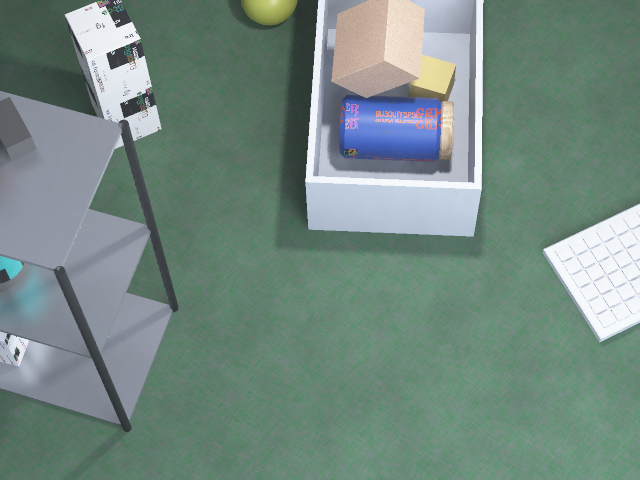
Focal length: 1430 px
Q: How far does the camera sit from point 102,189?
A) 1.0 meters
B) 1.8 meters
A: B
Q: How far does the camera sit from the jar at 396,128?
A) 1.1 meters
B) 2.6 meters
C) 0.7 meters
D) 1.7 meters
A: D
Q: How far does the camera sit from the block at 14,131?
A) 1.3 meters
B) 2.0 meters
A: A
